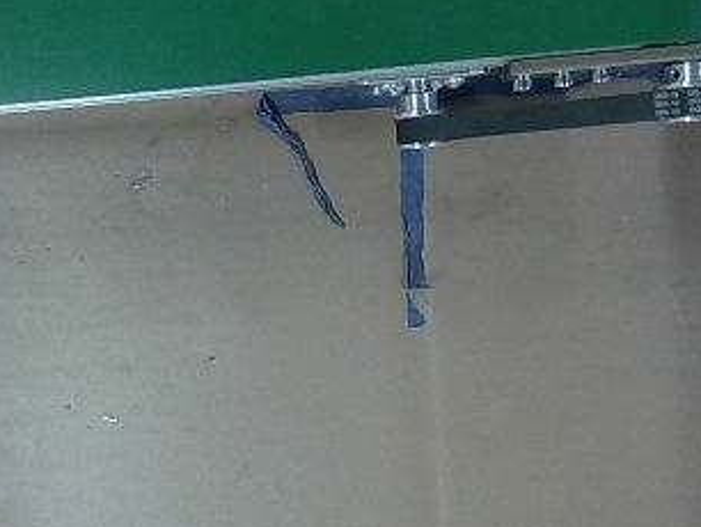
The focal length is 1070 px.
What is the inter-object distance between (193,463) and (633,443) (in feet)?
0.65

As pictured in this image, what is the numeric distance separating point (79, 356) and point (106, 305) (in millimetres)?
26

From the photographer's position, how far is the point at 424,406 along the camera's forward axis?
475 millimetres

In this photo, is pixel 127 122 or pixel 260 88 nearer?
pixel 260 88

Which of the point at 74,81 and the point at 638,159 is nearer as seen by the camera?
the point at 74,81

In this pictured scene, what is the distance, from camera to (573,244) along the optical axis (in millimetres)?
468

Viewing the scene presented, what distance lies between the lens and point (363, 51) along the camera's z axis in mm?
392

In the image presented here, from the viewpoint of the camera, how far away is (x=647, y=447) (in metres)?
0.47

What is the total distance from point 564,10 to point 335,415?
0.20 meters

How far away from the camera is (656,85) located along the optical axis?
1.292ft

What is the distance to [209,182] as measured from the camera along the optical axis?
0.47 m

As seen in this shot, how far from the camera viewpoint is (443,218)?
1.535ft

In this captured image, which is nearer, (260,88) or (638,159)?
(260,88)

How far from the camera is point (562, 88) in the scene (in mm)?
400

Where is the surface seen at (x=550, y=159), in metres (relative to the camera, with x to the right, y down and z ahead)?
(0.087, -0.045, 0.465)

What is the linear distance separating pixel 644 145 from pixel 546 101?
81 millimetres

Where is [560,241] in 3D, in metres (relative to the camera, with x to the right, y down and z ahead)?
(0.092, -0.009, 0.468)

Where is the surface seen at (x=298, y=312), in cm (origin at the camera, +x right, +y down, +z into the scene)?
(-2.3, 2.2, 47.2)

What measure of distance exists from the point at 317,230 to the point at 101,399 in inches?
4.85

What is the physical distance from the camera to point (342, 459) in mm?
477

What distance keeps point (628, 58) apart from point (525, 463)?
18.8 cm
